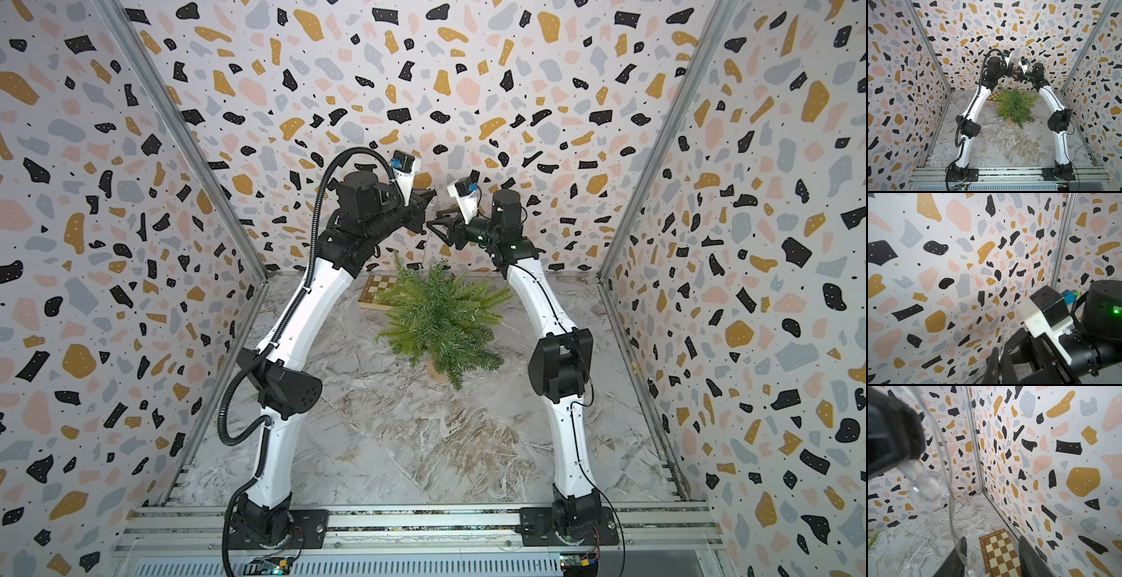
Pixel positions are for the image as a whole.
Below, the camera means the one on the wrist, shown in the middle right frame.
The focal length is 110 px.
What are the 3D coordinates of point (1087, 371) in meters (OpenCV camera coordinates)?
(0.120, 0.100, 0.127)

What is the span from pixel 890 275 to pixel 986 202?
26.7 centimetres

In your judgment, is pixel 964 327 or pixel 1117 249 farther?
pixel 1117 249

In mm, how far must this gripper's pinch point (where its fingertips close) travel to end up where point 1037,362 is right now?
72

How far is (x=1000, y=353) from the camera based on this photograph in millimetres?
85

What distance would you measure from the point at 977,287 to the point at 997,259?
11.1 centimetres

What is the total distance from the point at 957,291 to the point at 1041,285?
0.479m

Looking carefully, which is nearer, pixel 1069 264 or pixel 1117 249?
pixel 1117 249

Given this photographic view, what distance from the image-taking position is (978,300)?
372mm

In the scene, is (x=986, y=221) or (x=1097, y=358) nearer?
(x=1097, y=358)

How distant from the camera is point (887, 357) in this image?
0.257 meters

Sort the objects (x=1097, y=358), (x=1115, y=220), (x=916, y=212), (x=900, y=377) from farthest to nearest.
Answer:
(x=1115, y=220) → (x=900, y=377) → (x=916, y=212) → (x=1097, y=358)

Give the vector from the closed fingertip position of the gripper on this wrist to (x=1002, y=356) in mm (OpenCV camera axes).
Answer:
(-1, -3, -10)

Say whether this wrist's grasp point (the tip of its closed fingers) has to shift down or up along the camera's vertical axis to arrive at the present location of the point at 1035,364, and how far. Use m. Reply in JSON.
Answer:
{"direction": "down", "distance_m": 0.042}

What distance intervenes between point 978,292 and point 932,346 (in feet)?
0.643

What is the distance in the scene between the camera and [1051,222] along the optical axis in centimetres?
47.2

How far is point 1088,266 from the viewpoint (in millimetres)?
482

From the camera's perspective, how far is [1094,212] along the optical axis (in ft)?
1.385

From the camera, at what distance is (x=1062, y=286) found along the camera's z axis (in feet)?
1.976

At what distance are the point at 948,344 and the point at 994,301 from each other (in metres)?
0.206

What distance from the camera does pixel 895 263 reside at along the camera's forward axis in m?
0.219

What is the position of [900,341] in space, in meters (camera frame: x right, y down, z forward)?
(-0.222, 0.118, 0.264)

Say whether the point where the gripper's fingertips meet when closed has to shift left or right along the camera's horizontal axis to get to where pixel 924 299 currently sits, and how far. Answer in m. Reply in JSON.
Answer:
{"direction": "left", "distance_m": 0.176}

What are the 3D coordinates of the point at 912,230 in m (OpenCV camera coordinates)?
(-0.157, -0.103, 0.221)

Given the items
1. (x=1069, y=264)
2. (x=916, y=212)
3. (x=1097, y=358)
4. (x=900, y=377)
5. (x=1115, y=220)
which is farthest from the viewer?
(x=1069, y=264)

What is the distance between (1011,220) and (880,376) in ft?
1.705

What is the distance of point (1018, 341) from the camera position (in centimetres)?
15.8
